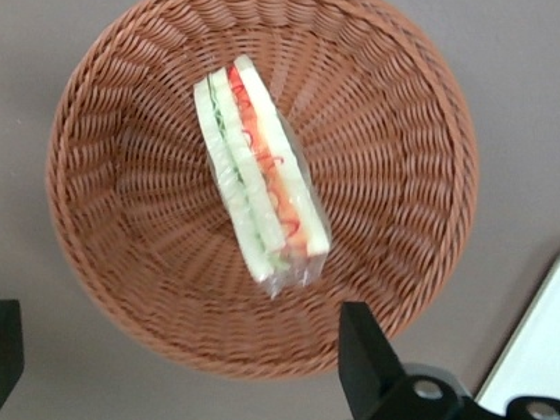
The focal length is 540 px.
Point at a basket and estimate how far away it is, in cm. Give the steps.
Location: (370, 100)
Endpoints: (72, 266), (450, 73)
Size in pixels = sqrt((450 - 72)^2 + (266 - 73)^2) = 424 px
Physical size: about 28.9 cm
Distance from the camera = focal length * physical size / size in pixels = 540 * 28.9 / 424 = 36.8 cm
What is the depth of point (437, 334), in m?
0.44
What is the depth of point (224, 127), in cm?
34.9
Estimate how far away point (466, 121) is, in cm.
34.7
